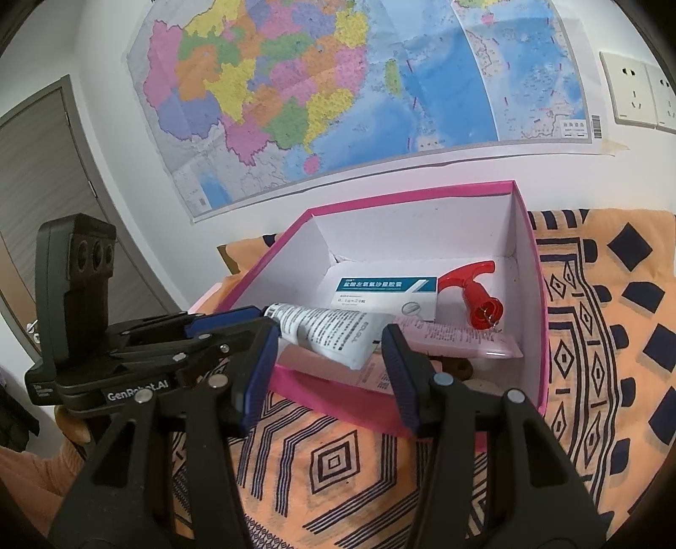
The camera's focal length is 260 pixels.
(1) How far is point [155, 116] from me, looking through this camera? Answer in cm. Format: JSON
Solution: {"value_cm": 50.6}
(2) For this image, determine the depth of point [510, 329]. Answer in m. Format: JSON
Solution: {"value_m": 0.204}
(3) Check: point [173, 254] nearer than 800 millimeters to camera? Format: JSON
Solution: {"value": false}
